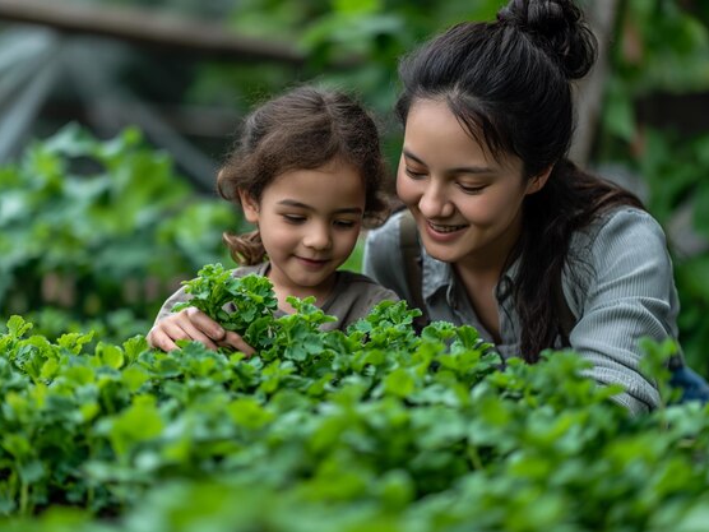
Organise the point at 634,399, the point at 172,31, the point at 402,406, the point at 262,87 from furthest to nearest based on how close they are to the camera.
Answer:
1. the point at 172,31
2. the point at 262,87
3. the point at 634,399
4. the point at 402,406

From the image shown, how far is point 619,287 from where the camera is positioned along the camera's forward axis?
8.17ft

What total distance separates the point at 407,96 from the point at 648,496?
1.51 metres

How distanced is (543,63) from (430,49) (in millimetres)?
241

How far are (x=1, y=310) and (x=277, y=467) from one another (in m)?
3.27

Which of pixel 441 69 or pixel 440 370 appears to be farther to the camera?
pixel 441 69

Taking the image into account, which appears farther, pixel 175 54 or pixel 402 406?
pixel 175 54

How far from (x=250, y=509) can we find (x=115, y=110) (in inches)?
315

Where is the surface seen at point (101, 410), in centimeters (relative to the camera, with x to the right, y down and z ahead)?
(-31, 18, 154)

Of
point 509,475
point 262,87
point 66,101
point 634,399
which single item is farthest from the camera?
point 66,101

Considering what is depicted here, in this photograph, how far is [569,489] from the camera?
1.21 meters

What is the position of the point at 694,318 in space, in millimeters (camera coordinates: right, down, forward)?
(1176, 181, 4307)

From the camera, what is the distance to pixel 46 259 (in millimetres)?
4325

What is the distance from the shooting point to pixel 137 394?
1.65m

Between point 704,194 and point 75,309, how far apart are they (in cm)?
228

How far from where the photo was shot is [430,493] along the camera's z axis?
1372mm

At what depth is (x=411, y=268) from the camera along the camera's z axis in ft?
9.58

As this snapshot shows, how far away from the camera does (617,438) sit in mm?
1425

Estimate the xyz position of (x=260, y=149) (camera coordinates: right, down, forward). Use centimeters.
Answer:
(-19, -24, 255)

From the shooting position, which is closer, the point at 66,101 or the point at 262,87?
the point at 262,87

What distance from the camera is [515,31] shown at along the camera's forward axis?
2.57 metres

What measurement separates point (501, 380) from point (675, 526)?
51cm

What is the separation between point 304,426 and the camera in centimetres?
129
